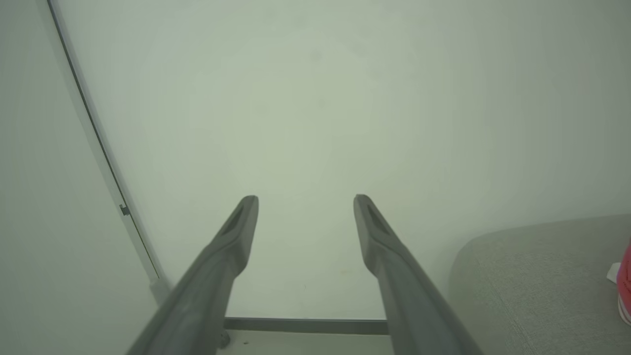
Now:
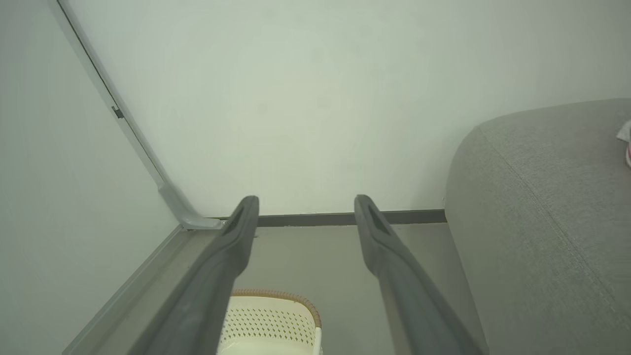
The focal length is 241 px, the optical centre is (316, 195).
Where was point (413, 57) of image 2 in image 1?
[399, 179]
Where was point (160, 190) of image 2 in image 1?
[152, 286]
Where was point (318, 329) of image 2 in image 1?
out of view
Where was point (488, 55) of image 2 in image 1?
[469, 178]
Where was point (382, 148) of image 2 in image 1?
hidden
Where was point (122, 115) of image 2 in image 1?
[128, 212]
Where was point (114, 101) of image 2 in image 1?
[122, 198]
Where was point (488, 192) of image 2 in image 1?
[485, 328]
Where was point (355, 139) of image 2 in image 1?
[349, 246]
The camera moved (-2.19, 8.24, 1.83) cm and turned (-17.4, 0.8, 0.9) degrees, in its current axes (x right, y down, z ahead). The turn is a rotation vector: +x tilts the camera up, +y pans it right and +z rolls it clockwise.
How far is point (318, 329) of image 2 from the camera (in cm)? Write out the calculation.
Same point in image 1: out of view, so can't triangulate
Estimated depth ~ 38.4 cm
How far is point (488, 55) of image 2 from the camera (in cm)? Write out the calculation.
Same point in image 1: (469, 178)
Lens distortion: too large to triangulate
Estimated depth ~ 44.6 cm
